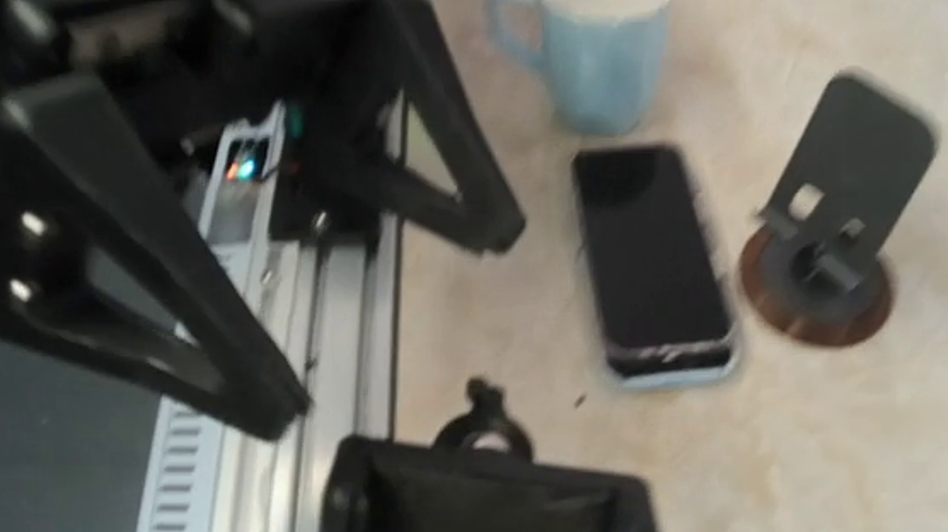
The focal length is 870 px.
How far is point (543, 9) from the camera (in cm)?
52.4
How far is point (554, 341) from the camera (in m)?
0.477
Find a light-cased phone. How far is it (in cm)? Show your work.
Location: (652, 260)
Endpoints: (591, 277), (710, 255)
Span in the image = sqrt((710 - 591)^2 + (277 - 255)^2) = 121 px
True span ≈ 7.0 cm
Distance = focal length * true span / span in the image = 870 * 7.0 / 121 = 50.3 cm
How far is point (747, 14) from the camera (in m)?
0.676
